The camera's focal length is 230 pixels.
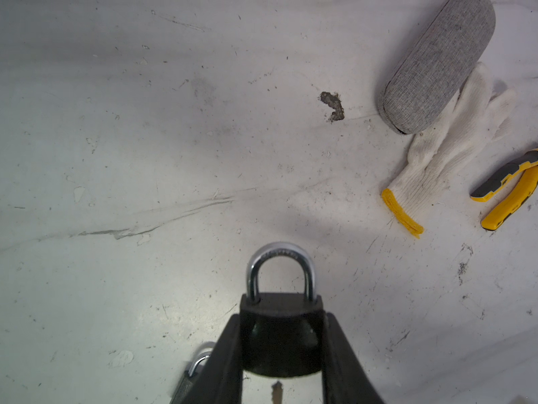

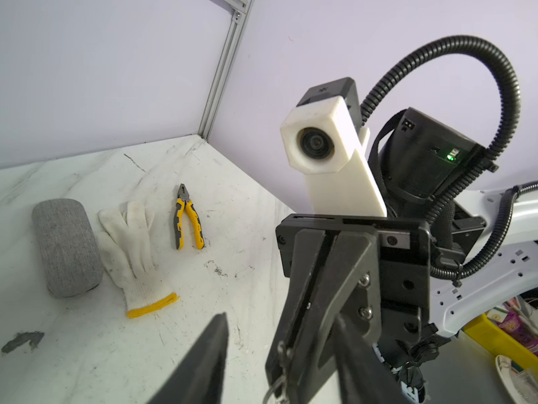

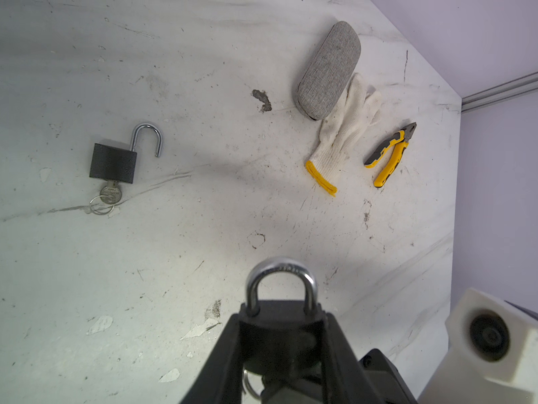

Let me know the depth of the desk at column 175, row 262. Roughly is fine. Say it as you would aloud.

Twenty-four centimetres.

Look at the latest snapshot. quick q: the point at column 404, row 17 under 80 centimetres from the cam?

Yes.

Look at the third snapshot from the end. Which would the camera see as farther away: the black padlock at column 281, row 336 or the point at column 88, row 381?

The point at column 88, row 381.

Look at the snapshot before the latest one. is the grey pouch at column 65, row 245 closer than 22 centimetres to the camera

No.

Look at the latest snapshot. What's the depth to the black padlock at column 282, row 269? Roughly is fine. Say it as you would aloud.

Eight centimetres.

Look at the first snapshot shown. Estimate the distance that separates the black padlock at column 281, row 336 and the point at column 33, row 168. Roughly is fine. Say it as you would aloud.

Twenty-one centimetres.

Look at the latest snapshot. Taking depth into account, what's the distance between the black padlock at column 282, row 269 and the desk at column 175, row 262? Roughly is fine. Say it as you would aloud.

Nineteen centimetres.

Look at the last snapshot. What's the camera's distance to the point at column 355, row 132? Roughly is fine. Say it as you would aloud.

Thirty-five centimetres.

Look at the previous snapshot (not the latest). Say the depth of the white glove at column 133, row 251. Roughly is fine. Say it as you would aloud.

Thirty-nine centimetres.

